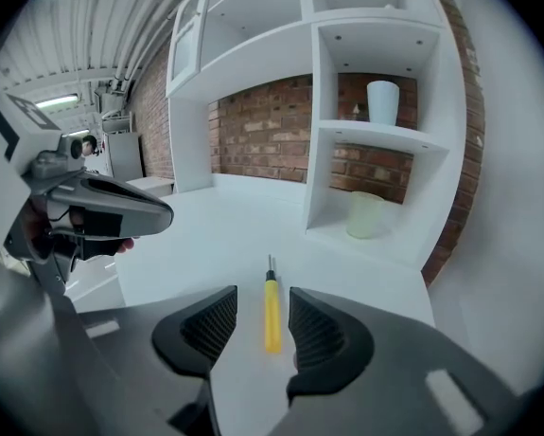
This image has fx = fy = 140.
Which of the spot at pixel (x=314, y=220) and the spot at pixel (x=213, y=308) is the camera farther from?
the spot at pixel (x=314, y=220)
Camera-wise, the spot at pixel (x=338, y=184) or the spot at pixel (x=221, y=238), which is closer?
the spot at pixel (x=221, y=238)
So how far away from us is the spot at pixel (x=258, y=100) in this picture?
59.3 centimeters
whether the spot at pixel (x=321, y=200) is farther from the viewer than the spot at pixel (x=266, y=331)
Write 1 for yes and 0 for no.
1
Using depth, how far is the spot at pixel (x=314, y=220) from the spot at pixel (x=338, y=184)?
26.3 centimeters
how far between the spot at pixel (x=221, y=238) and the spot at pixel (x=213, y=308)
27.0 centimeters
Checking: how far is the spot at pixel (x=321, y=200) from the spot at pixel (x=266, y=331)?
37.8 centimeters
